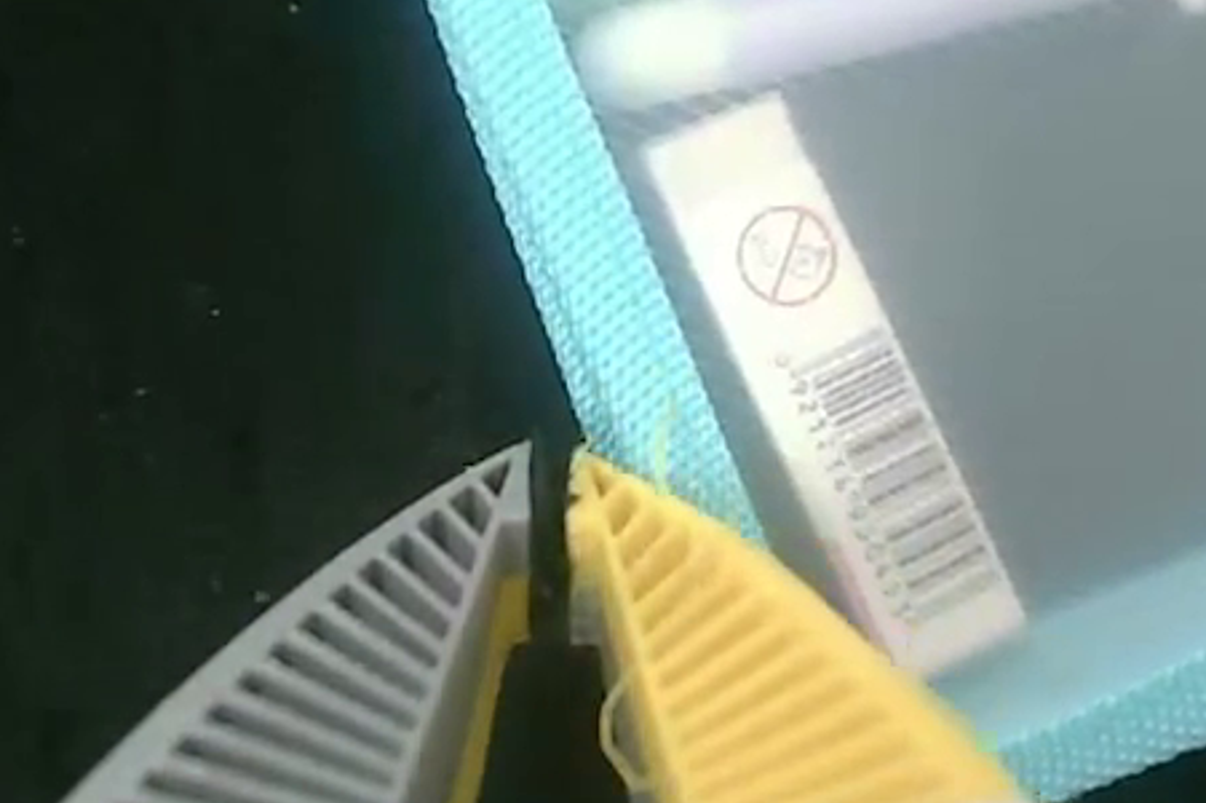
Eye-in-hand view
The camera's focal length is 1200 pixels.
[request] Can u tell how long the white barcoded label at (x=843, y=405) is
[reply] 0.07 m.
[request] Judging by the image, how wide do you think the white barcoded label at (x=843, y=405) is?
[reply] 0.02 m.
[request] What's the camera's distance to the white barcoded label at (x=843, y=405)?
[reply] 0.15 m.
